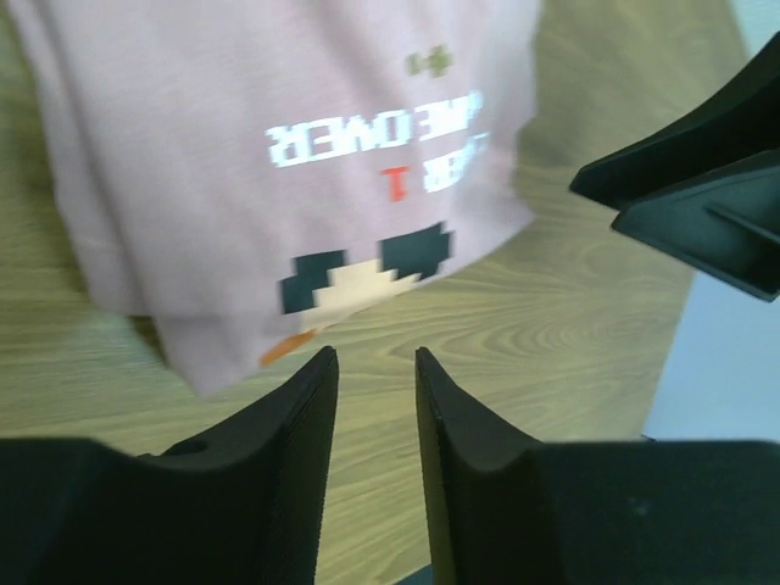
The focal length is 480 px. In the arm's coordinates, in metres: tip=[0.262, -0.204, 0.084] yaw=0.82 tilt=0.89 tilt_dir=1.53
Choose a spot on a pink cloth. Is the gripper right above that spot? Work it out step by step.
Pink cloth: pixel (274, 165)
Spot straight below the gripper: (289, 308)
Gap right in the image ≈ -0.003 m
Gap up in the image ≈ 0.055 m
Image right, in the arm's axes = (cos(yaw), sin(yaw)) = (cos(0.82), sin(0.82)) = (0.682, 0.731)
Image up, in the arm's axes = (-sin(yaw), cos(yaw)) = (-0.731, 0.682)
Move = gap right * image right + gap up * image up = -0.003 * (0.682, 0.731) + 0.055 * (-0.731, 0.682) = (-0.042, 0.035) m
Goal = tip + move = (0.262, -0.204) + (-0.042, 0.035) = (0.220, -0.169) m
Distance to move = sqrt((-0.042)^2 + 0.035^2) = 0.055 m
Lined up (within 0.02 m)? 0.055 >= 0.02, so no
